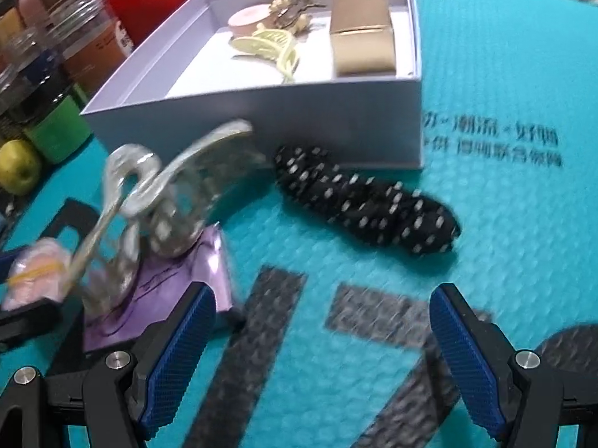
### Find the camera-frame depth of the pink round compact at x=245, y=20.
It's roughly 31.0 centimetres from the lens.

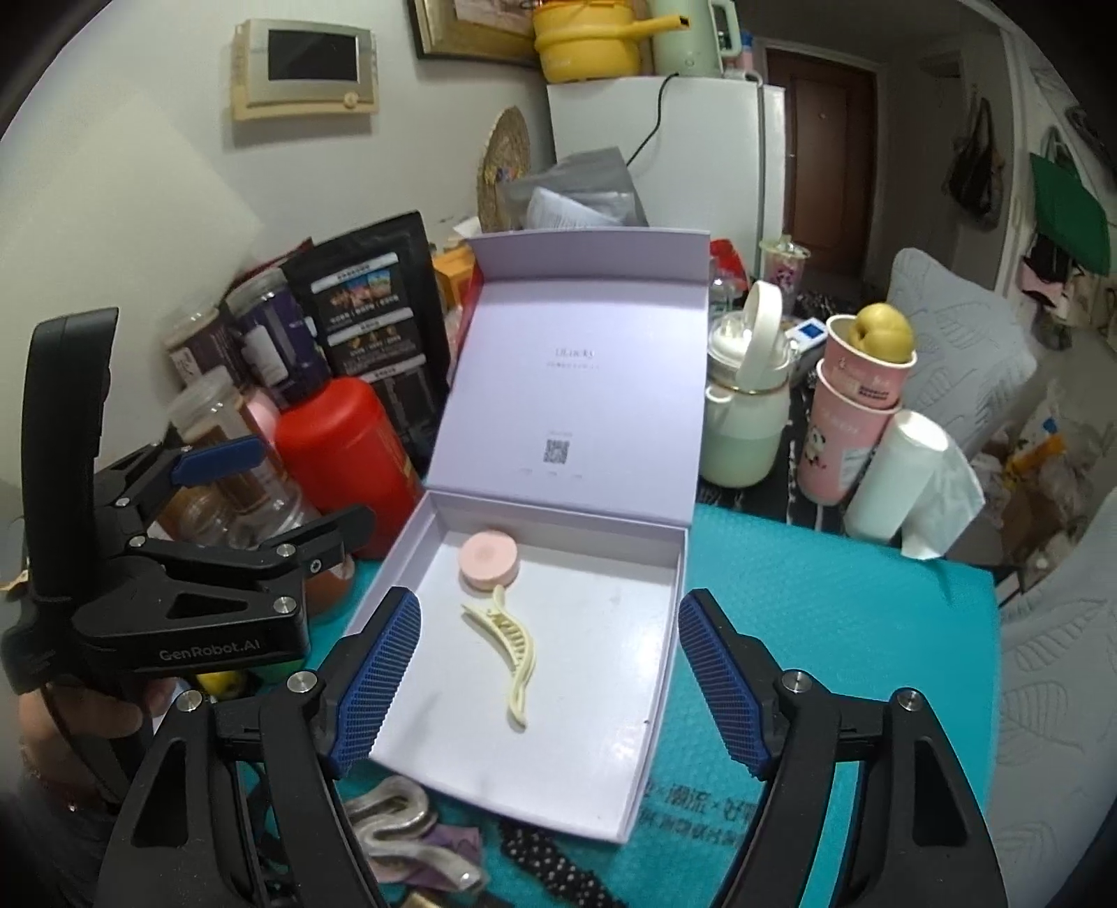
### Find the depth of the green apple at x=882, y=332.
It's roughly 23.8 centimetres from the lens.

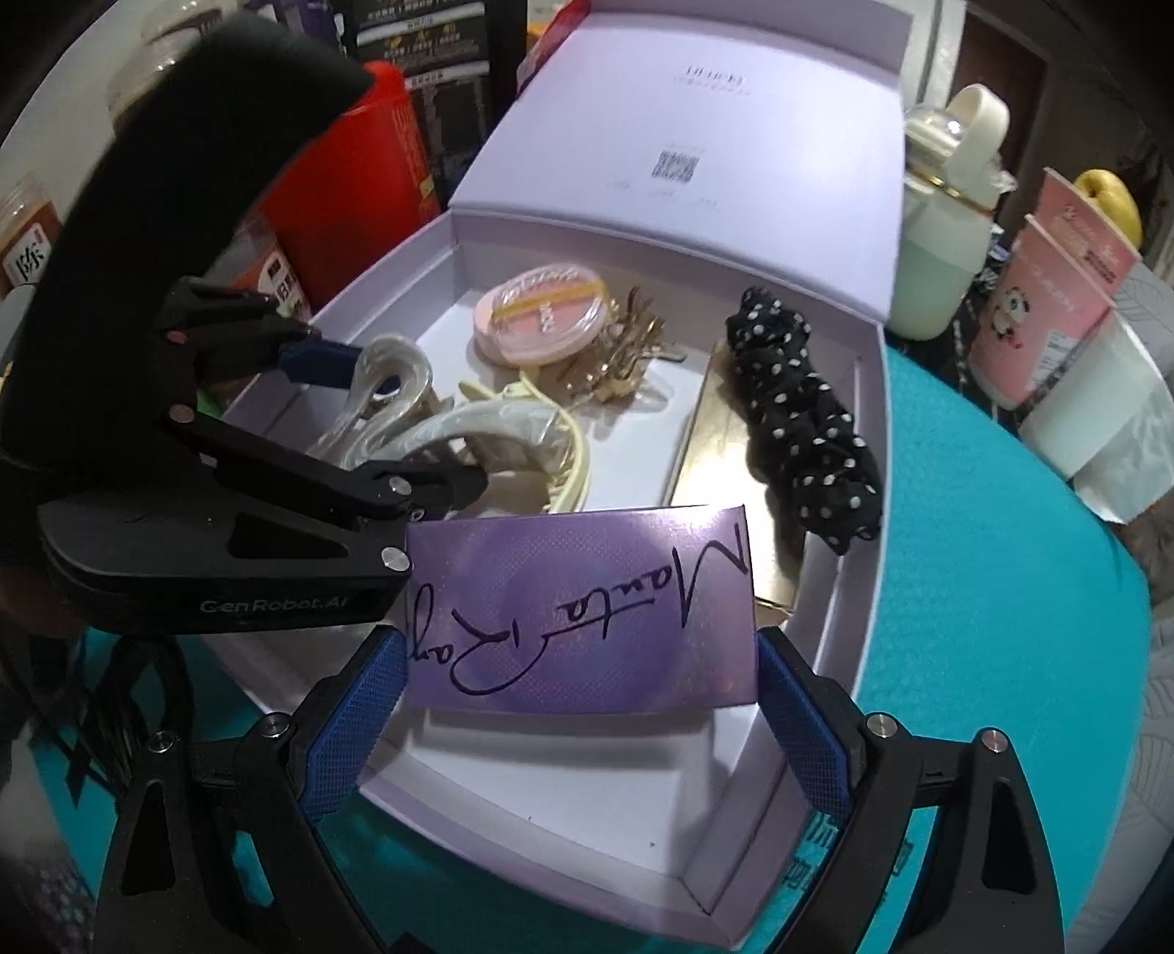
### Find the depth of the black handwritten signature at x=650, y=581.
It's roughly 10.5 centimetres from the lens.

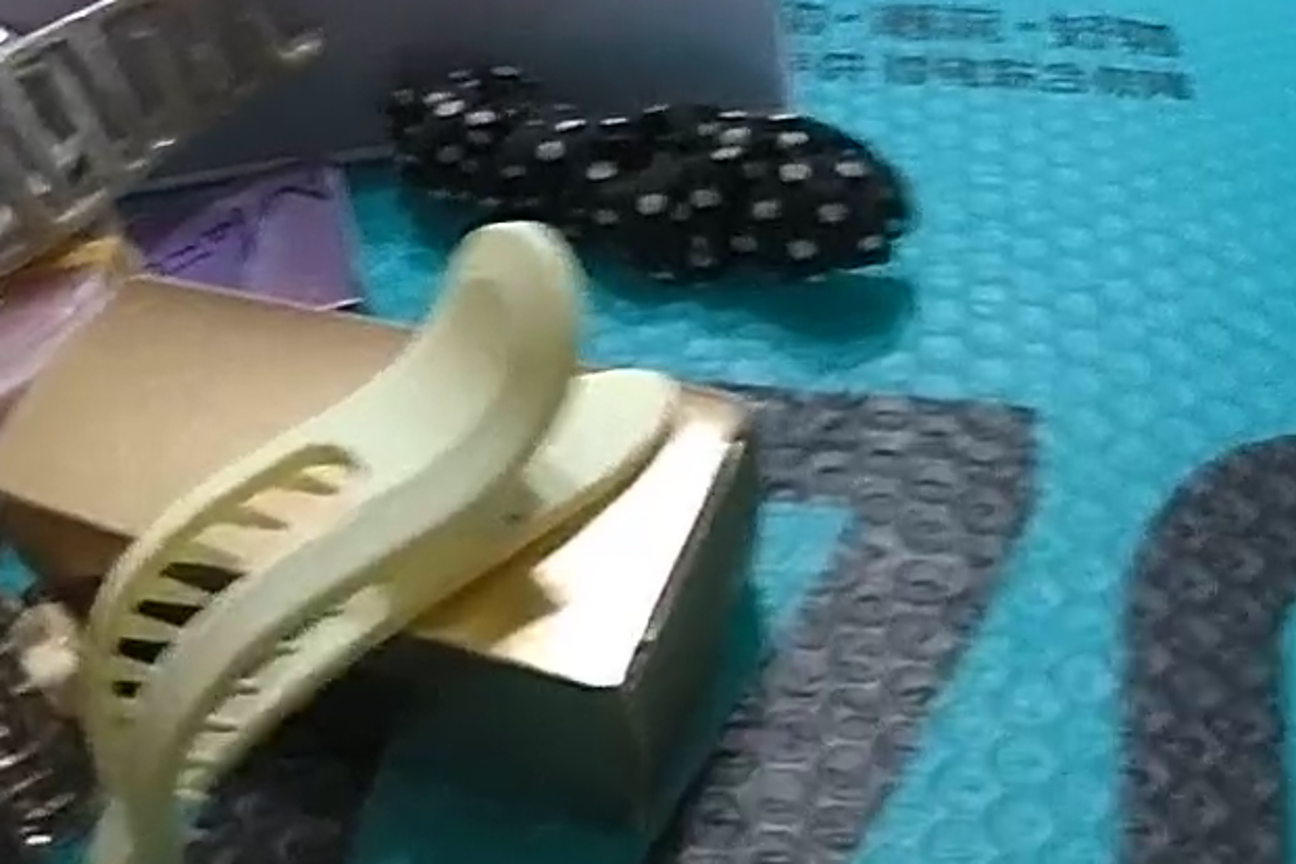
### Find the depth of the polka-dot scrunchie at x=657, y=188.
It's roughly 20.5 centimetres from the lens.

